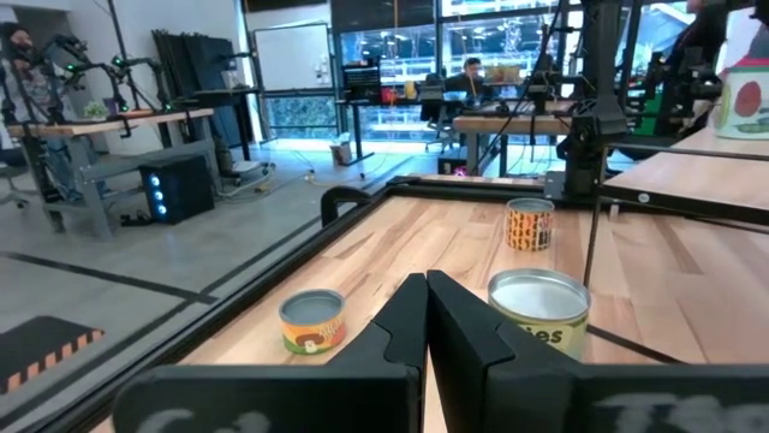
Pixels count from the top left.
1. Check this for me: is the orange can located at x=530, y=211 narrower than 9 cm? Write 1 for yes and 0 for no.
1
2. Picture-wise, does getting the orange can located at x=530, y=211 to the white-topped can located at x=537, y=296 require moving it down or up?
Down.
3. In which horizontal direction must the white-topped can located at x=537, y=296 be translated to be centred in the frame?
Left.
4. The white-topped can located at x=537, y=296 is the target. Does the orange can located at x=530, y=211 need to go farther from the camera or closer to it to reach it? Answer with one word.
Closer.
